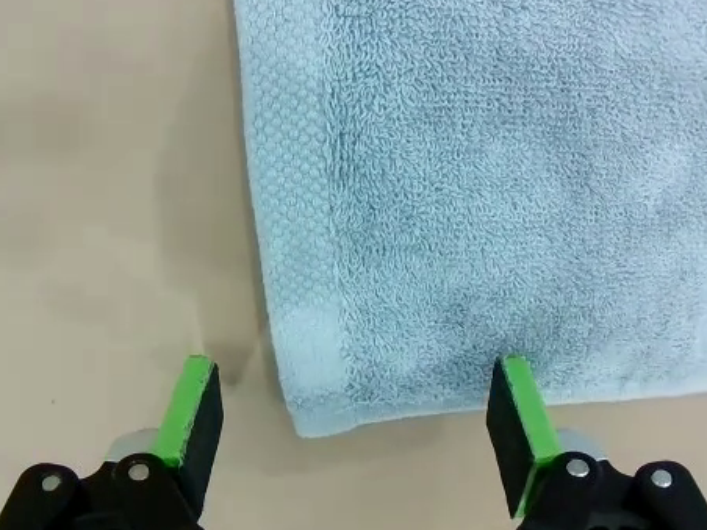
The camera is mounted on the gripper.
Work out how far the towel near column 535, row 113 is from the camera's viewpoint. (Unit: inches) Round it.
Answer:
about 5 in
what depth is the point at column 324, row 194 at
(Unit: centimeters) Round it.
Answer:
about 13 cm
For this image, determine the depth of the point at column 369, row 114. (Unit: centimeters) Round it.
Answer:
about 13 cm
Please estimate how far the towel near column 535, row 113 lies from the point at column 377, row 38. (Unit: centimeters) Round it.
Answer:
about 4 cm
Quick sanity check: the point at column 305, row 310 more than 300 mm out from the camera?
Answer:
no
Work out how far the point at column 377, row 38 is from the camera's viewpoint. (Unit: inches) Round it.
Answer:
about 5 in
